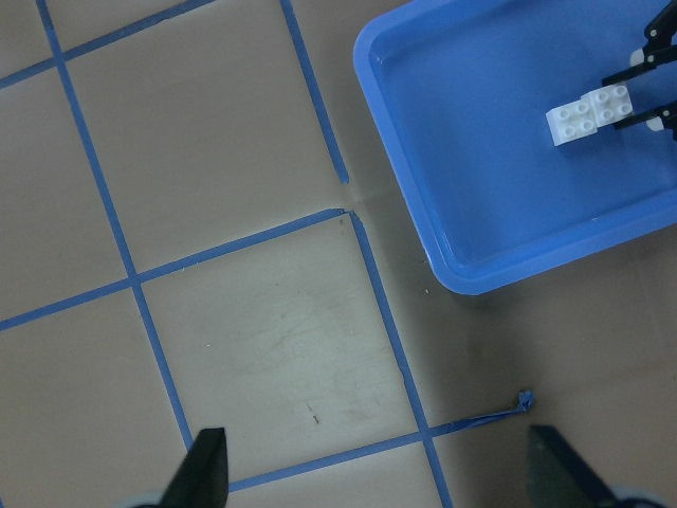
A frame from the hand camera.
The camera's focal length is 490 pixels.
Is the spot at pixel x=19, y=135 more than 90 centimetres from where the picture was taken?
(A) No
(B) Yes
A
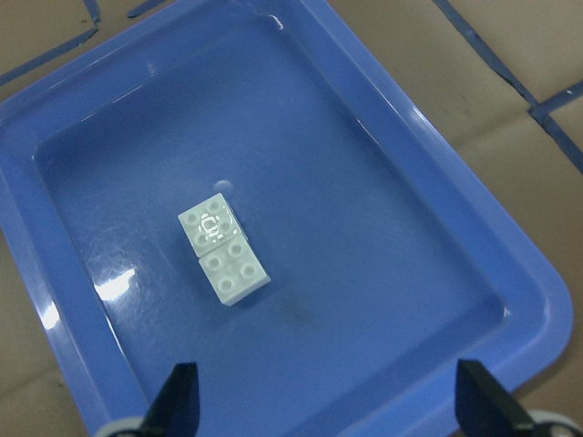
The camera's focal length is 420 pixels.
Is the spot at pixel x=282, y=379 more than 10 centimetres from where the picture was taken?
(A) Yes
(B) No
A
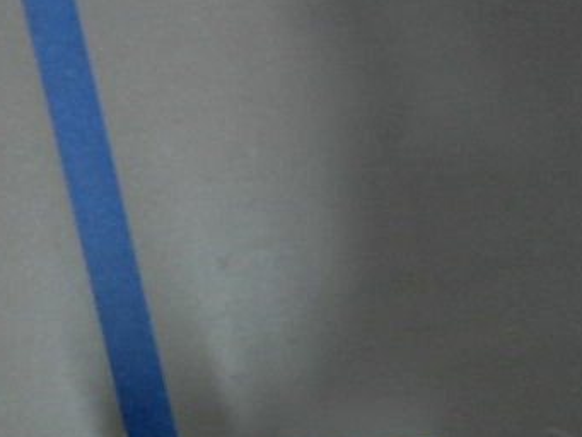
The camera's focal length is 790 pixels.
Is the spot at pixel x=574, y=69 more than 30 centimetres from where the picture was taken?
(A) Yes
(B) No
B
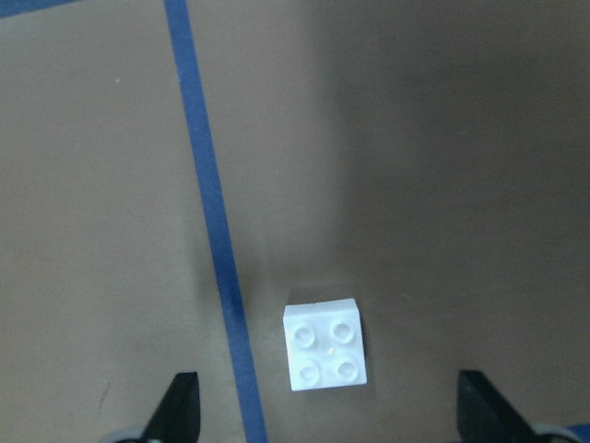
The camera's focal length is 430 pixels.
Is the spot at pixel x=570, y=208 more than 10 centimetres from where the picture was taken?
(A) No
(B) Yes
B
